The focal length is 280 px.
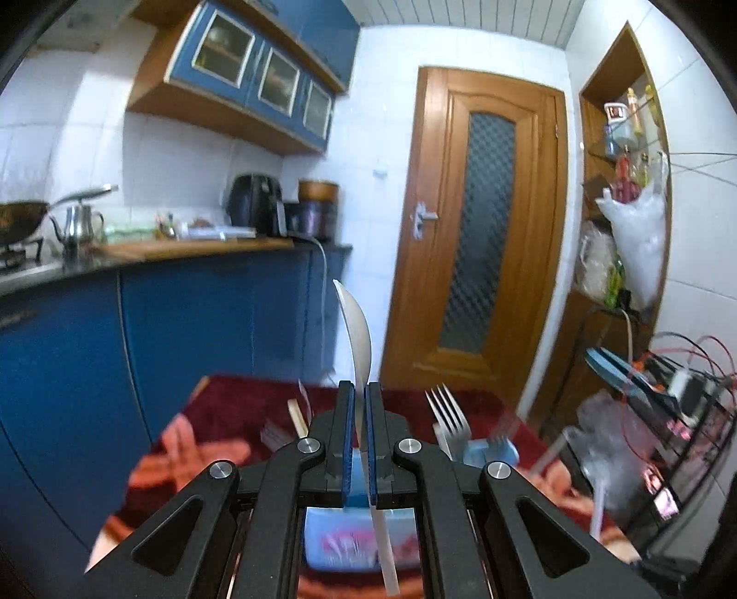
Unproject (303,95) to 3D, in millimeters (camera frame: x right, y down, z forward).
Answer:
(-287, -1079, 1070)

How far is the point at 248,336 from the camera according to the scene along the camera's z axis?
0.904 metres

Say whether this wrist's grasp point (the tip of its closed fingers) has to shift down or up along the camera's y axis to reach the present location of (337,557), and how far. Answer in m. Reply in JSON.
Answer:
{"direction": "down", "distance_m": 0.164}

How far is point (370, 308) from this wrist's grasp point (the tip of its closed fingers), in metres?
1.473

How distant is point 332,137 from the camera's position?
1424 millimetres

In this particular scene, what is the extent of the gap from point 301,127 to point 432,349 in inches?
52.30

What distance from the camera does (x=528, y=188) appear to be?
45.42 inches

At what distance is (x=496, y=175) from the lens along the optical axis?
118.2cm

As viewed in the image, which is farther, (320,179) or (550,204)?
(320,179)

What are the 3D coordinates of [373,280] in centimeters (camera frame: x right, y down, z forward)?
(6.0, -19.0, 155.8)

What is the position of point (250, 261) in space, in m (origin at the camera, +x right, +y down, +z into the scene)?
(-0.348, -0.169, 0.831)

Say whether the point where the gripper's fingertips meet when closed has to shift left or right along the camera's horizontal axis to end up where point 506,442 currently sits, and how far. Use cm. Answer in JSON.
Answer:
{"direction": "right", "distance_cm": 14.0}

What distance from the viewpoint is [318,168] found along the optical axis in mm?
1499

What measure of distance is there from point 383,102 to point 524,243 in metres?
1.101

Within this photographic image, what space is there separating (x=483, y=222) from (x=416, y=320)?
0.610 m

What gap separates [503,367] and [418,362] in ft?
1.579

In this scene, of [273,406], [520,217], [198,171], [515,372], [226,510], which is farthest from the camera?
[515,372]

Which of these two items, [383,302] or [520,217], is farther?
[383,302]

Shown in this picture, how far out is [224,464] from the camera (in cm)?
6.4

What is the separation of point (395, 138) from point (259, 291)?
3.635 ft

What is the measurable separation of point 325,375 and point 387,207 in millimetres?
1019

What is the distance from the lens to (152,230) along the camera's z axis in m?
0.801

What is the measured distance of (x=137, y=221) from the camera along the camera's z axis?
0.789 meters

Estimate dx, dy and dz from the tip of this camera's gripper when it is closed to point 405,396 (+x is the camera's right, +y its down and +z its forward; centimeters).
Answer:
(7.6, 11.0, 35.9)

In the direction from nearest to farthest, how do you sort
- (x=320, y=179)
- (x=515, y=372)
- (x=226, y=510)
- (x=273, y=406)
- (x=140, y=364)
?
1. (x=226, y=510)
2. (x=273, y=406)
3. (x=140, y=364)
4. (x=515, y=372)
5. (x=320, y=179)

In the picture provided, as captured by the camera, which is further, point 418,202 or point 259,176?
point 418,202

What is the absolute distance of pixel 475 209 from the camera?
4.113 feet
